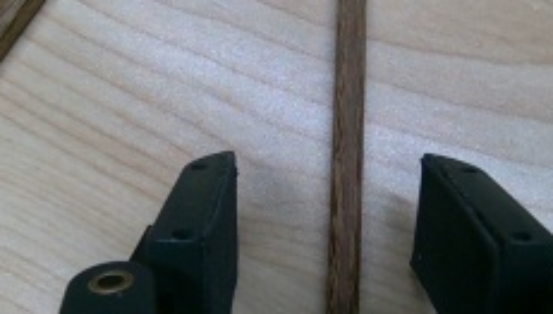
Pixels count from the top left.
From the lens, the surface at (362,10) is about 12.9 centimetres away.
The surface at (336,10) is at a depth of 13.0 centimetres.
The surface at (73,202) and the thin stick at (345,133) sit about 6.3 centimetres from each other.
From the surface at (336,10) to the surface at (362,10) it is 0.6 centimetres.
The distance between the lens and the thin stick at (345,133) is 11.9 centimetres.
Looking through the camera, the surface at (312,204) is about 11.4 centimetres away.
The distance from the camera to the surface at (73,202) is 11.6 centimetres.
